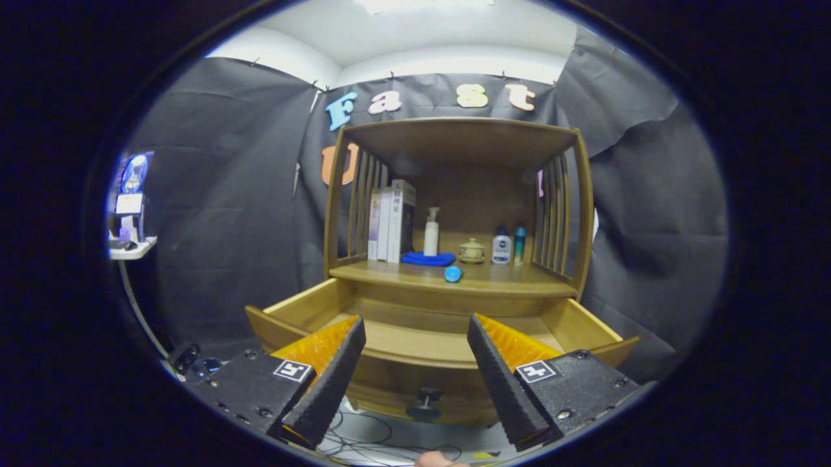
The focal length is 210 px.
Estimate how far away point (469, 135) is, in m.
0.42
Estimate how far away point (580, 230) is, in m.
0.32
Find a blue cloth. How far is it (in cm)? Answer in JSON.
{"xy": [443, 260], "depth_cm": 57.3}
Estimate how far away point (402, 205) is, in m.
0.58
